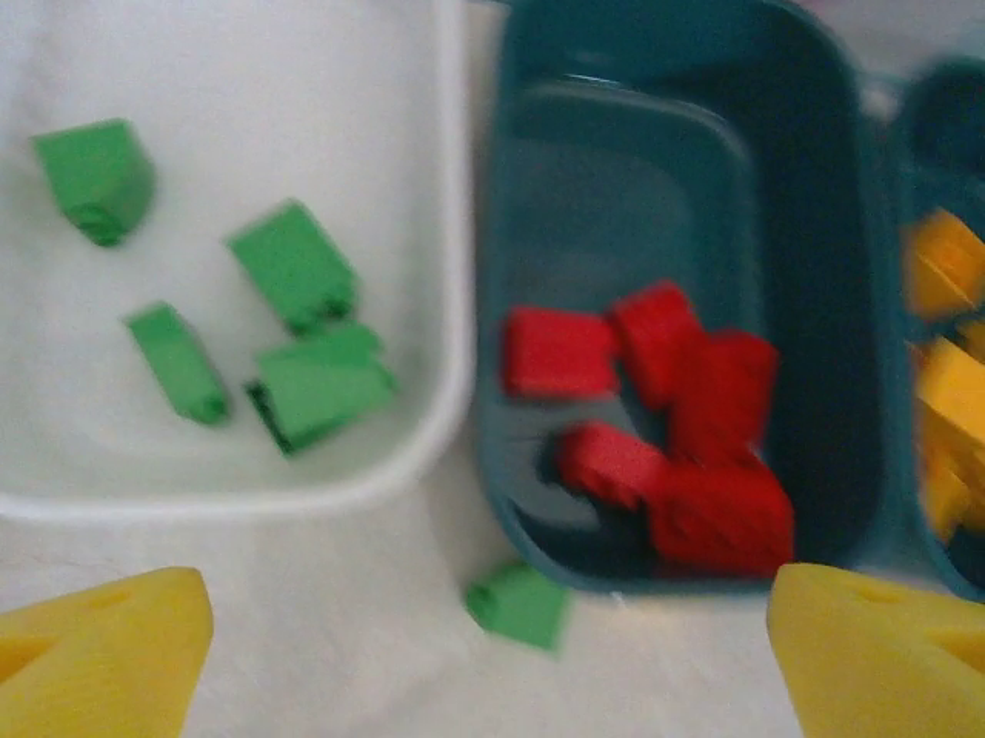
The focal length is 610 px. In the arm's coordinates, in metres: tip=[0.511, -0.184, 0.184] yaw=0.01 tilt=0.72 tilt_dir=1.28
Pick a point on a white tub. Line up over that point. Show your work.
White tub: pixel (230, 501)
Going straight down, the gripper lands at: (388, 545)
Offset right in the image ≈ -0.053 m
Offset up in the image ≈ 0.017 m
Image right, in the arm's axes = (cos(yaw), sin(yaw)) = (cos(0.01), sin(0.01)) = (1.000, 0.010)
Image up, in the arm's axes = (-sin(yaw), cos(yaw)) = (-0.010, 1.000)
Move = offset right × image right + offset up × image up = -0.053 × (1.000, 0.010) + 0.017 × (-0.010, 1.000) = (-0.053, 0.016) m
New position = tip + move = (0.511, -0.184) + (-0.053, 0.016) = (0.458, -0.168) m
Distance to move = √((-0.053)² + 0.016²) = 0.055 m
Lined up before moving (within 0.02 m)? 0.055 ≥ 0.02, so no
